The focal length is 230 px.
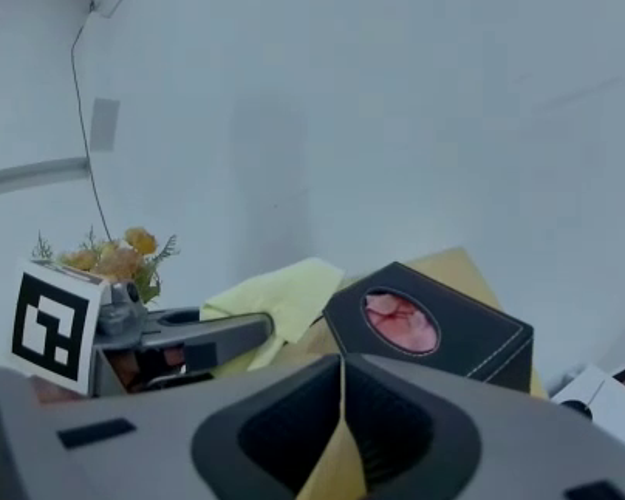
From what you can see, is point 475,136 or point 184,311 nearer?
point 184,311

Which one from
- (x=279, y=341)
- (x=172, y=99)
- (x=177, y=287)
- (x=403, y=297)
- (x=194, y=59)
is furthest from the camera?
(x=177, y=287)

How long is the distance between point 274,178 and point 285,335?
0.425m

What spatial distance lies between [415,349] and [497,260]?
16.31 inches

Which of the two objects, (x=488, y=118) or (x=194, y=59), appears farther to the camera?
(x=194, y=59)

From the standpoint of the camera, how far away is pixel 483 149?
0.360 metres

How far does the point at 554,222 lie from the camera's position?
34.0 cm

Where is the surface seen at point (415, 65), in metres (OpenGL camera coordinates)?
(0.194, 0.364, -0.356)

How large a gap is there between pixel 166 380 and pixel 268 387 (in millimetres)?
124

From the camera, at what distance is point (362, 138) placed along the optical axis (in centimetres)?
44.1

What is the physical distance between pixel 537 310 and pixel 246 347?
632 millimetres

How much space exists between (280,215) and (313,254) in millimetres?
123

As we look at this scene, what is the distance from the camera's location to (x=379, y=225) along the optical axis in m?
0.487

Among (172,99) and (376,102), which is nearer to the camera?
(376,102)

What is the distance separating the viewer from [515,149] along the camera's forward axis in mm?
333

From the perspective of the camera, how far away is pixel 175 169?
25.53 inches

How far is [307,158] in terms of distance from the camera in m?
0.497

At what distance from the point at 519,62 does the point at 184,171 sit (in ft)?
2.851

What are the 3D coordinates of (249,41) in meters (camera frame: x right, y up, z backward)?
(-0.169, 0.508, -0.452)

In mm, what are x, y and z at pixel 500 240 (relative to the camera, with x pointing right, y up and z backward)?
(393, 17, -399)

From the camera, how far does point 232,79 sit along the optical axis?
1.638ft

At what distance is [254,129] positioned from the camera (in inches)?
20.44

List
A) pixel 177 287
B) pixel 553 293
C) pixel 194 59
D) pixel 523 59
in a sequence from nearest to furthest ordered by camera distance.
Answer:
pixel 523 59, pixel 553 293, pixel 194 59, pixel 177 287
